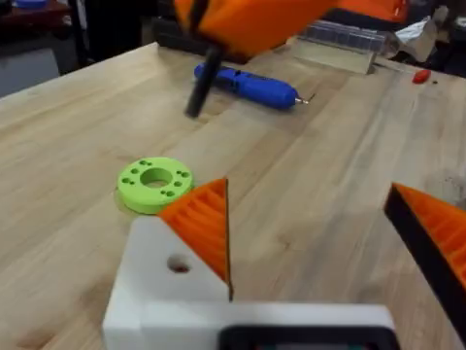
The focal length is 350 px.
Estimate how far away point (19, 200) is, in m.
0.404
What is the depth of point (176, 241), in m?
0.164
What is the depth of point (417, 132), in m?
0.599
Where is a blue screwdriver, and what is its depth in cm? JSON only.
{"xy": [269, 91], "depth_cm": 60.8}
